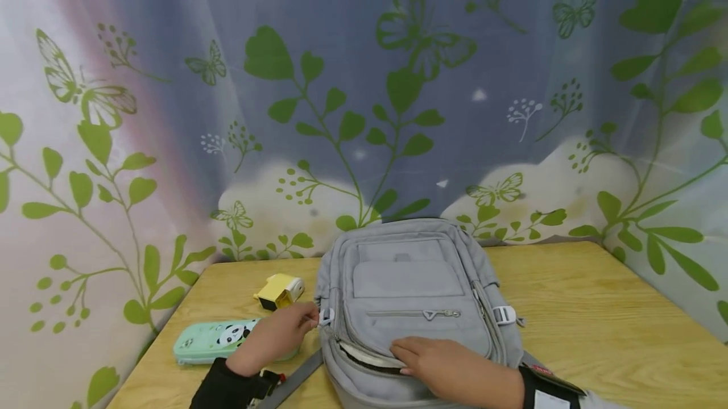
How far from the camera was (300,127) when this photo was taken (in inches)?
20.58

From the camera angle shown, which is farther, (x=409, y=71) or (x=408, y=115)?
(x=408, y=115)

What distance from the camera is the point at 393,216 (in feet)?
2.302

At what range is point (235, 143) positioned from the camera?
1.834 ft

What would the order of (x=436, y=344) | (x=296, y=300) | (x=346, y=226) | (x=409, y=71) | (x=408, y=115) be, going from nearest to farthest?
1. (x=436, y=344)
2. (x=409, y=71)
3. (x=408, y=115)
4. (x=296, y=300)
5. (x=346, y=226)

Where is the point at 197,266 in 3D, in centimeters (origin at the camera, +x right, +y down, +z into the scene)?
(-42.1, 17.5, 72.3)

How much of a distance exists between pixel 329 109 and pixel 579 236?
685 mm

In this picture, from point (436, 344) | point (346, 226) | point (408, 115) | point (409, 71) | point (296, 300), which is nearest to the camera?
point (436, 344)

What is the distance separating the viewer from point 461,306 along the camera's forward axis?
51.2cm

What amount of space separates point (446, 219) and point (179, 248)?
63.2cm

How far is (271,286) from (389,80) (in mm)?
510

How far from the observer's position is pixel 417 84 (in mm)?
506

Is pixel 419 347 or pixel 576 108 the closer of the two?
pixel 419 347

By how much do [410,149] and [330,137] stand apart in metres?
0.164

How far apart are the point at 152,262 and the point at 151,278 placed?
0.037 metres

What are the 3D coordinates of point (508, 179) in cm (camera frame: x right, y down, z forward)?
(30.2, -5.8, 60.1)

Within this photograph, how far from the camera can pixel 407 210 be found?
686 mm

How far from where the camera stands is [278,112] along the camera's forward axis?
508 mm

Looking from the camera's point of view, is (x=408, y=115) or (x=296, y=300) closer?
(x=408, y=115)

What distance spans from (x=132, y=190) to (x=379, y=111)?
1.693 ft

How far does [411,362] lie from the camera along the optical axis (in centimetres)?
36.2

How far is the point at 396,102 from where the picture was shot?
0.525 metres

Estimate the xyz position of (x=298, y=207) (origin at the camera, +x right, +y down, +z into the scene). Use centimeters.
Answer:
(-14.7, 0.6, 64.6)
